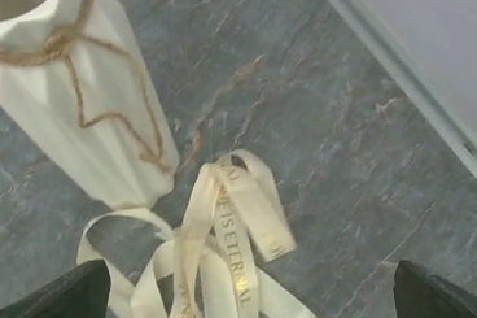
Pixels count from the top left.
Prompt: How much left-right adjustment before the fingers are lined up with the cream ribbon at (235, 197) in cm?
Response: 1.4 centimetres to the left

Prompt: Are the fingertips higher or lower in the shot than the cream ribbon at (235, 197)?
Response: lower

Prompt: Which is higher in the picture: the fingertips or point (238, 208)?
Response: point (238, 208)

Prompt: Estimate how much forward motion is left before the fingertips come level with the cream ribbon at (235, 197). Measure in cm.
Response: 19.1 centimetres

